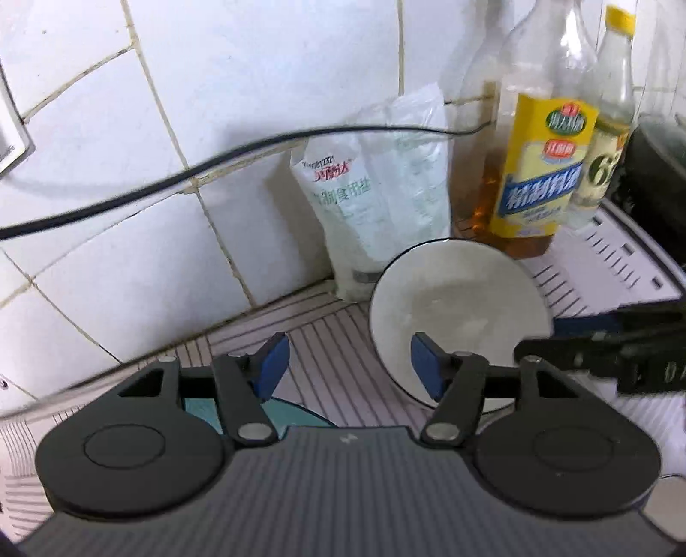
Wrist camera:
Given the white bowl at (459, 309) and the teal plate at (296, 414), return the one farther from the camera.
white bowl
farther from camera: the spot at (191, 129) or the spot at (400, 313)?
spot at (400, 313)
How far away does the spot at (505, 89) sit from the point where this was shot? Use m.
0.201
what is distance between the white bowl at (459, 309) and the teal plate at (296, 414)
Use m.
0.133
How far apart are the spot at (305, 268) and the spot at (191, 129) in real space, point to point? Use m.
0.155
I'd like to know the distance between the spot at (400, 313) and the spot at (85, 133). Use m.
0.222
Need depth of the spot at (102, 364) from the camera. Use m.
0.234
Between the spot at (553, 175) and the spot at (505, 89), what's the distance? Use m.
0.077
